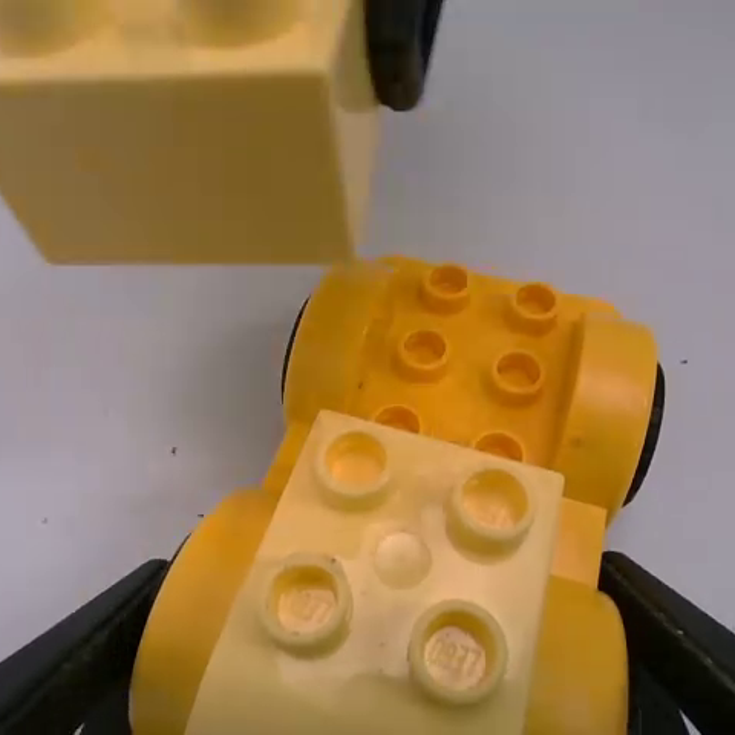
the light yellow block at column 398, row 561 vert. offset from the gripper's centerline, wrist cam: 1.0 inches up
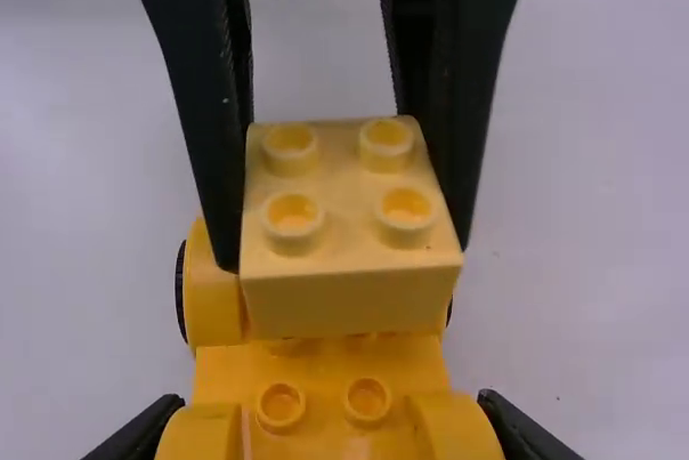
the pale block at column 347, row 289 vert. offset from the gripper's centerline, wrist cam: 1.4 inches up
